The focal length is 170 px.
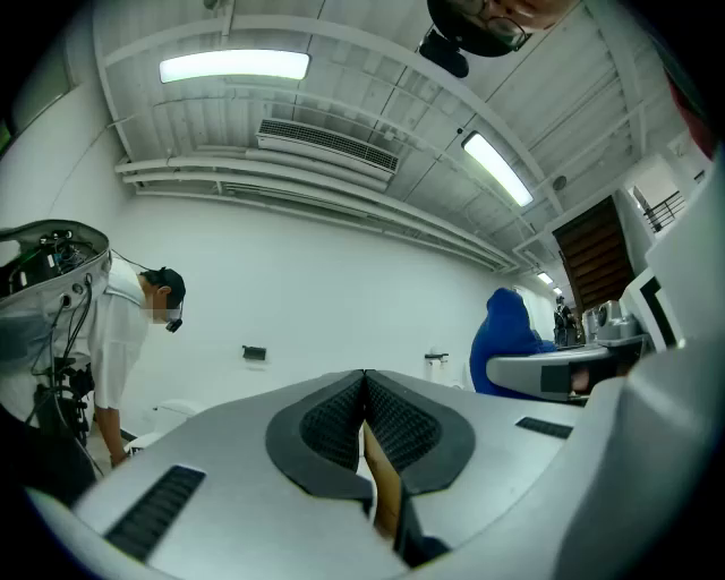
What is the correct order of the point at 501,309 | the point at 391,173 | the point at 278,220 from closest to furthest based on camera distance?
1. the point at 501,309
2. the point at 391,173
3. the point at 278,220

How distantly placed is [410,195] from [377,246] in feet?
2.84

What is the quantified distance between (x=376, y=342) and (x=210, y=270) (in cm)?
182.7

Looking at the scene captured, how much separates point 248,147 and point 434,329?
3.02 metres

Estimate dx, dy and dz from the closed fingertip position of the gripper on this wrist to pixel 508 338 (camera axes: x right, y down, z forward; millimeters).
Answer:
(115, -11, 5)

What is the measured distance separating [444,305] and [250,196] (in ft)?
9.41

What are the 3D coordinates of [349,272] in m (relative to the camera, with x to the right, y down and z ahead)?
(-0.134, -0.177, 1.893)

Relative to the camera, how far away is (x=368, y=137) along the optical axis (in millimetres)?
1421

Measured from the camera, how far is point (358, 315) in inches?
68.47

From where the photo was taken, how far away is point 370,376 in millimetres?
100

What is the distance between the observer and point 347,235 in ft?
6.84

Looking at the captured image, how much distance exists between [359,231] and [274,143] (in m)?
1.39

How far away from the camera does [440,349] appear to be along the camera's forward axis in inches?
73.78

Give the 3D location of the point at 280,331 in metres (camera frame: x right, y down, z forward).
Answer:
(-0.720, 0.384, 1.413)

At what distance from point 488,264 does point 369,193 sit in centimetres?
276.6

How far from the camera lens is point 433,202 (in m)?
2.21

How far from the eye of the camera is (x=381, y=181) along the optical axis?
1.68 metres

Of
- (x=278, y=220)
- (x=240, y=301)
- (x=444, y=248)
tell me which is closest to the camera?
(x=240, y=301)

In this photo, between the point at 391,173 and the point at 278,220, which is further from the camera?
the point at 278,220

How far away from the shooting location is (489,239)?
2840 millimetres

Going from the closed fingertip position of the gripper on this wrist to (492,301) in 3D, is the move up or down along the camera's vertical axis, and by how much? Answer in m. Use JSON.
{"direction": "up", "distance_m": 0.041}

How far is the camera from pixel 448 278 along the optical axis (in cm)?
248.2

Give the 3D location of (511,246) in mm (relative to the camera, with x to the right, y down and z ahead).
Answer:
(3226, -903, 2931)

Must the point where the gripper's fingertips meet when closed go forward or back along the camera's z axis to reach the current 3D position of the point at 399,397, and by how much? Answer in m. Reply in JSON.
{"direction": "back", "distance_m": 0.035}

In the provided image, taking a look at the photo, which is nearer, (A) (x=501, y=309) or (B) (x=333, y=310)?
(A) (x=501, y=309)

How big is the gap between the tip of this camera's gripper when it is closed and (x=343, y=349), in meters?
1.54
